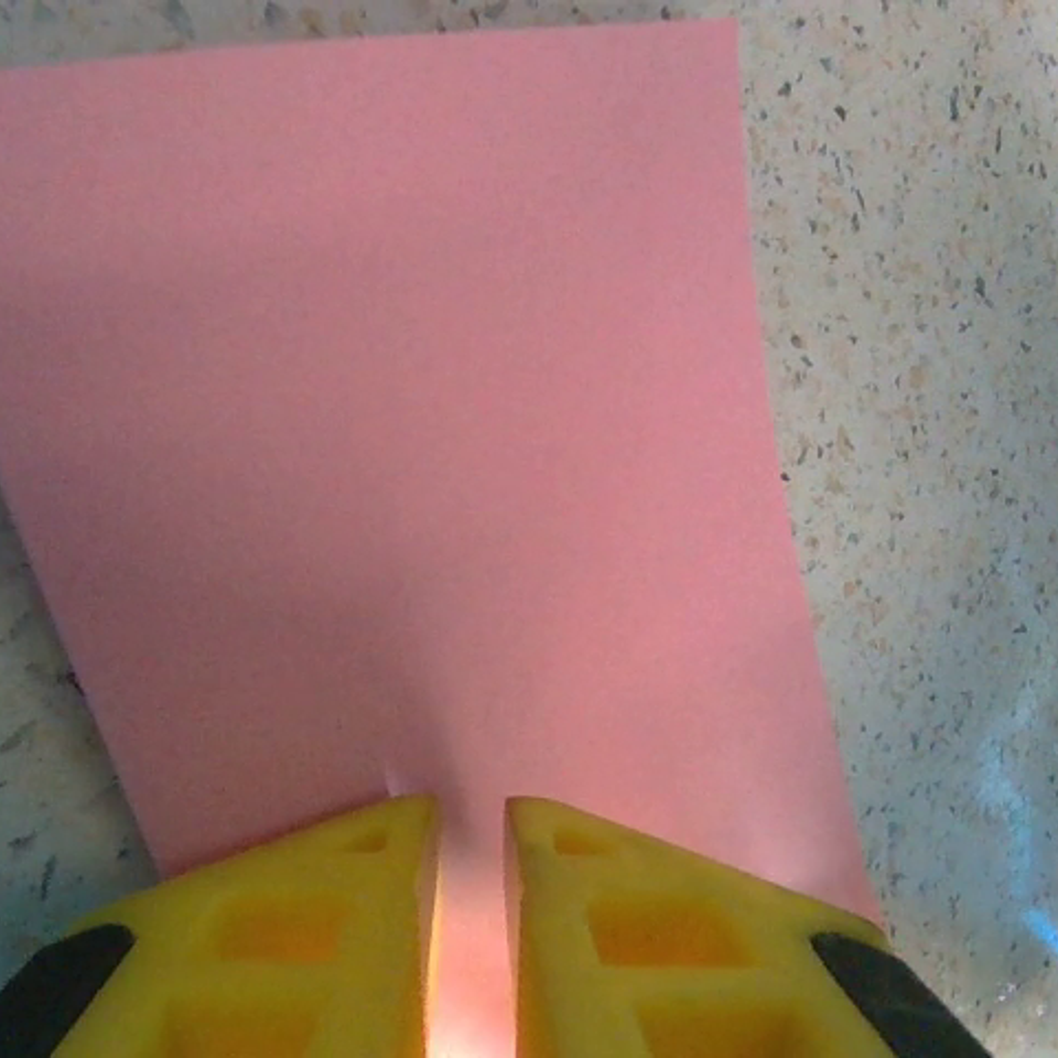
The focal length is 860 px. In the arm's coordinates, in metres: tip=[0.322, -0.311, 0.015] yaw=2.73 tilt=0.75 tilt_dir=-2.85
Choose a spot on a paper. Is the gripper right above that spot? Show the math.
Paper: pixel (369, 441)
Spot straight below the gripper: (450, 833)
Error right in the image ≈ -0.010 m
Error up in the image ≈ 0.043 m
Image right, in the arm's axes = (cos(yaw), sin(yaw)) = (cos(2.73), sin(2.73)) = (-0.916, 0.400)
Image up, in the arm's axes = (-sin(yaw), cos(yaw)) = (-0.400, -0.916)
Move = error right × image right + error up × image up = -0.010 × (-0.916, 0.400) + 0.043 × (-0.400, -0.916) = (-0.008, -0.043) m
Goal = tip + move = (0.322, -0.311) + (-0.008, -0.043) = (0.314, -0.354) m
Distance to move = √((-0.008)² + (-0.043)²) = 0.044 m
Lined up (within 0.02 m)? 0.044 ≥ 0.02, so no
